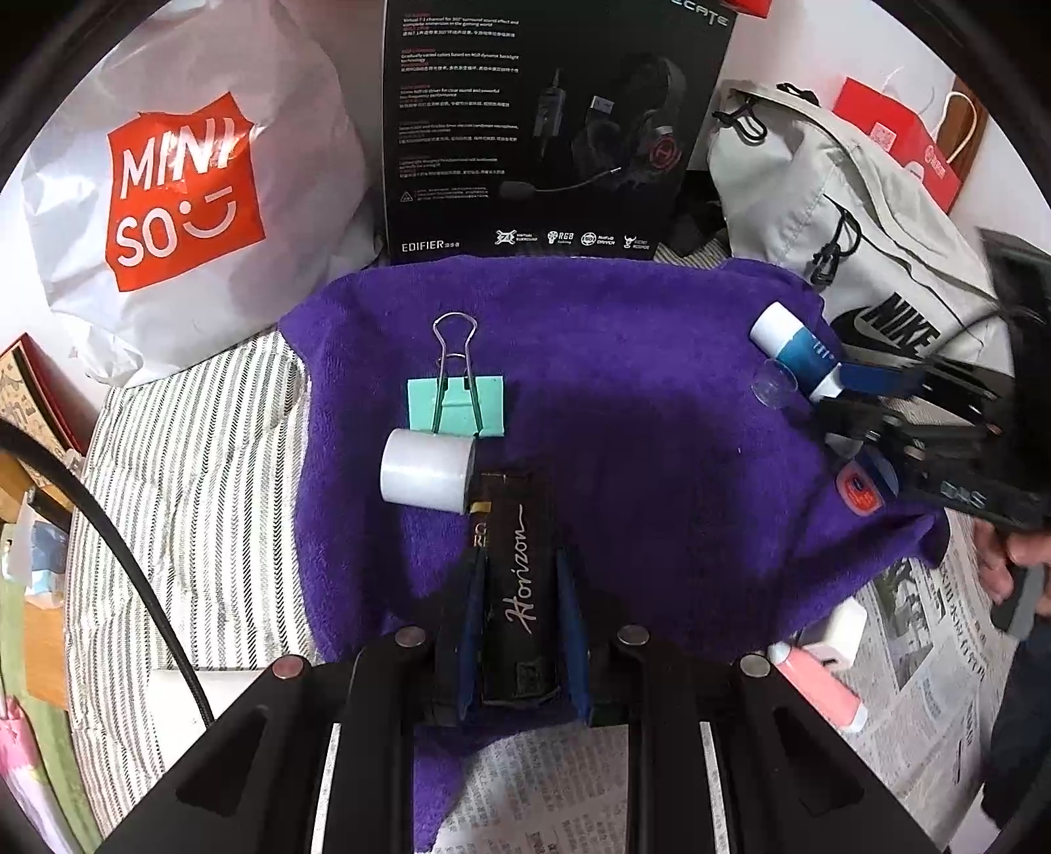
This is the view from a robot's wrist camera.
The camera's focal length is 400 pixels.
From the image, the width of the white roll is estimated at 32 mm.
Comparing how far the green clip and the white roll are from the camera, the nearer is the white roll.
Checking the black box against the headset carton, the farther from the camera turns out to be the headset carton.
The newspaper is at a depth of 110 mm.
